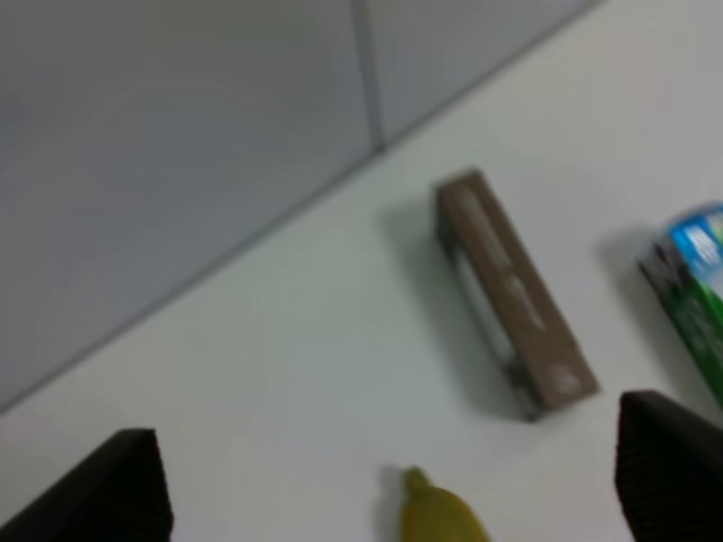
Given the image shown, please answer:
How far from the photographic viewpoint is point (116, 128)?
0.323m

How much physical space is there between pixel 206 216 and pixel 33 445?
182 millimetres

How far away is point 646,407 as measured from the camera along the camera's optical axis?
113 millimetres

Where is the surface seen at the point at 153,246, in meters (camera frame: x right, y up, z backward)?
(-0.133, 0.017, -0.425)

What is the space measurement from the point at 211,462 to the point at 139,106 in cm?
22.9

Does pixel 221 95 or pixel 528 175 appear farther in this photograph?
pixel 528 175

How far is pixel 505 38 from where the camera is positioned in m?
0.495

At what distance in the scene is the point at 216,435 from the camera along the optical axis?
443mm

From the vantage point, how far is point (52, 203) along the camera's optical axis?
33.9 centimetres

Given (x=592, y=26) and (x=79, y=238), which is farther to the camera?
(x=592, y=26)

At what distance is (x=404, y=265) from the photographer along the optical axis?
1.584 feet

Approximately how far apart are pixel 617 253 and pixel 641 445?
39.5cm

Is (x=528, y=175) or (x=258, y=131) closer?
(x=258, y=131)

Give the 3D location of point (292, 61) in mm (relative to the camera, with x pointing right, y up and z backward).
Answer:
(-40, 112, -362)

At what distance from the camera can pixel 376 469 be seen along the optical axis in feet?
1.428

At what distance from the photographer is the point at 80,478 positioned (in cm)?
9.7

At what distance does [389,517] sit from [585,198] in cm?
26.2

